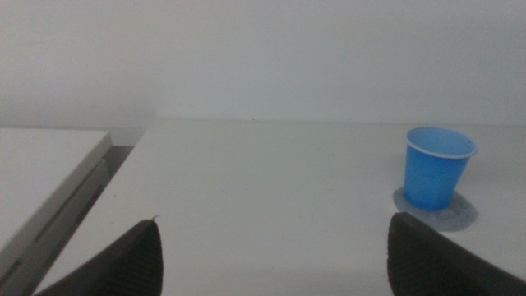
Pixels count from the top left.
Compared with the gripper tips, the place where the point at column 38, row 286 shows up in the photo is lower.
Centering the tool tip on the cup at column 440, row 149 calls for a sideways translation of 19 cm right.
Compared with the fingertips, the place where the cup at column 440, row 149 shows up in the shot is higher.
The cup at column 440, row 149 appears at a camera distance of 41 cm.
